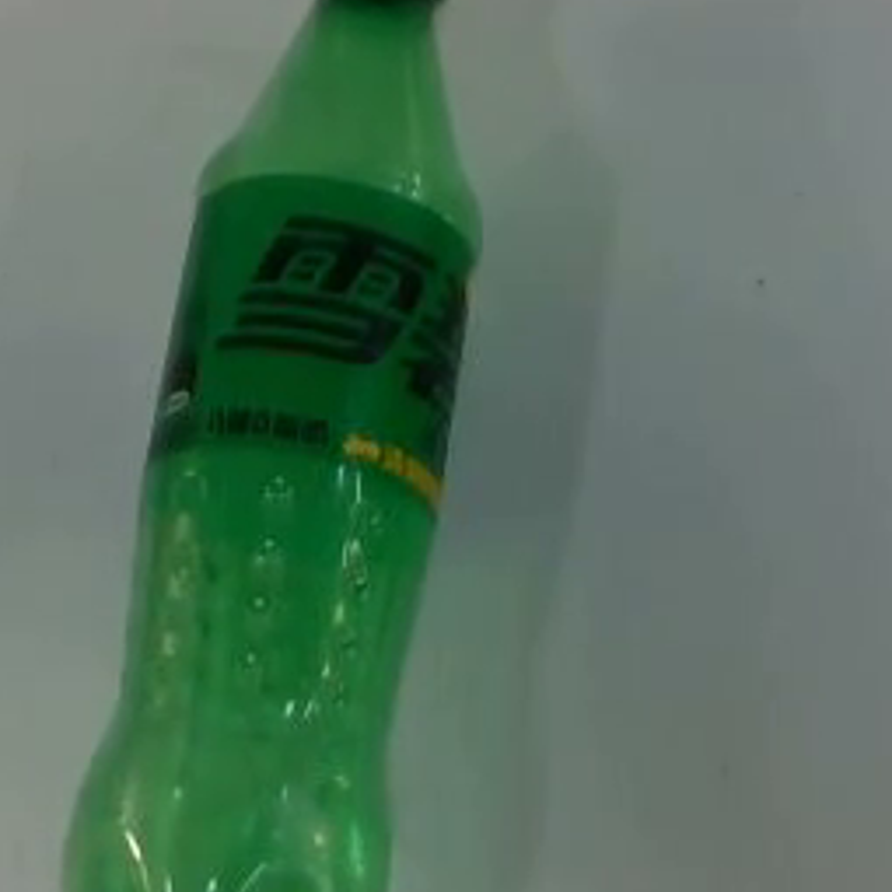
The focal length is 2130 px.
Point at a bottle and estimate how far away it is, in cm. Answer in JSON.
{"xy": [232, 813], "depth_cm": 39.4}
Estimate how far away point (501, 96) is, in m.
0.500
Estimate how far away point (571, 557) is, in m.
0.462
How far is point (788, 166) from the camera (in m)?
0.489
